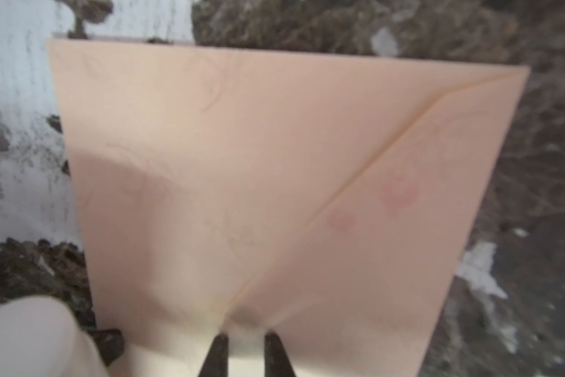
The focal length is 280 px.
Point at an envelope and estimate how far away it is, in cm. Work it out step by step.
Position in the image: (279, 180)
Endpoints: (79, 226), (462, 249)
Apparent size = sqrt((462 - 79)^2 + (249 - 226)^2) = 384 px
Real size ≈ 11.3 cm
Distance = focal length * real size / apparent size = 280 * 11.3 / 384 = 8.2 cm
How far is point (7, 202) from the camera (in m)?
0.097
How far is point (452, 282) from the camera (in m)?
0.078
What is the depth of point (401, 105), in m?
0.065
